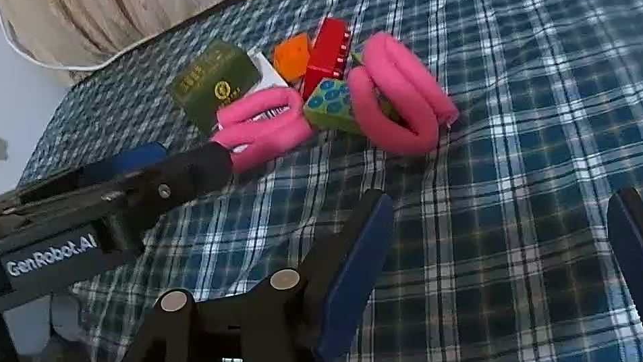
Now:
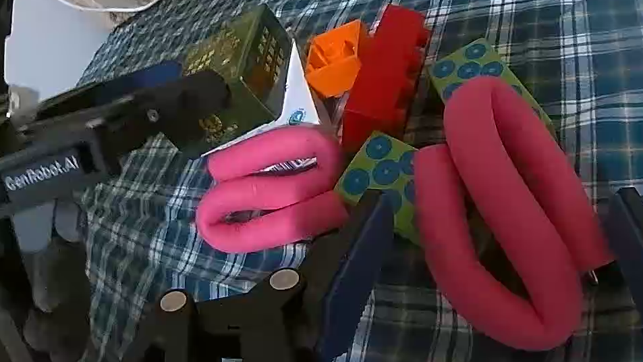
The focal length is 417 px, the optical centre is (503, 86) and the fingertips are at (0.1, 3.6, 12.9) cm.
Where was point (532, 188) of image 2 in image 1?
[411, 81]
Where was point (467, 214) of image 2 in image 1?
[378, 98]
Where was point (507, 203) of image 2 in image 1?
[397, 88]
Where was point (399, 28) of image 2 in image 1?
[332, 29]
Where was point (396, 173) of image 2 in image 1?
[338, 94]
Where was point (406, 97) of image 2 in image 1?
[340, 65]
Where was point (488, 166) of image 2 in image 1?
[386, 73]
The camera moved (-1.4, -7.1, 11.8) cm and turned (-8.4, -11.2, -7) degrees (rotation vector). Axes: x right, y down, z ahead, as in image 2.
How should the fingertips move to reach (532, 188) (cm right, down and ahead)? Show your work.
In image 1: (411, 81)
Lens distortion: small
Without the rotation = (411, 81) rotated by (8.4, 11.2, 7) degrees = (498, 14)
Shift in y = 14 - 188 = -174 px
Pixels from centre = 14 - 86 = -72 px
Depth = (focal length * move down - pixels from centre * move ahead) / shift = (417 * (-7.1) - (-72) * 11.8) / (-174) = (-2960.7 - (-849.6)) / (-174) = -2111.1 / (-174) = 12.1 cm
Right of the camera = (x - centre x) * depth / focal length = (532 - 503) * 12.1 / 417 = 0.8 cm
Down from the camera = (y - centre y) * depth / focal length = (188 - 86) * 12.1 / 417 = 3.0 cm
Offset = (right, down, depth) - fingertips = (0.8, 3.0, 12.1) - (0.1, 3.6, 12.9) = (0.7, -0.6, -0.8) cm
Would the fingertips close on that exact spot? yes
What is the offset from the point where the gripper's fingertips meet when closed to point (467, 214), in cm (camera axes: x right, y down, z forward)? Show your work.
In image 1: (378, 98)
Lens distortion: small
Without the rotation = (378, 98) rotated by (8.4, 11.2, 7) degrees = (465, 27)
Shift in y = 27 - 214 = -187 px
Pixels from centre = 27 - 86 = -59 px
Depth = (focal length * move down - pixels from centre * move ahead) / shift = (417 * (-7.1) - (-59) * 11.8) / (-187) = (-2960.7 - (-696.2)) / (-187) = -2264.5 / (-187) = 12.1 cm
Right of the camera = (x - centre x) * depth / focal length = (467 - 503) * 12.1 / 417 = -1.0 cm
Down from the camera = (y - centre y) * depth / focal length = (214 - 86) * 12.1 / 417 = 3.7 cm
Offset = (right, down, depth) - fingertips = (-1.0, 3.7, 12.1) - (0.1, 3.6, 12.9) = (-1.1, 0.1, -0.8) cm
Would the fingertips close on that exact spot? yes
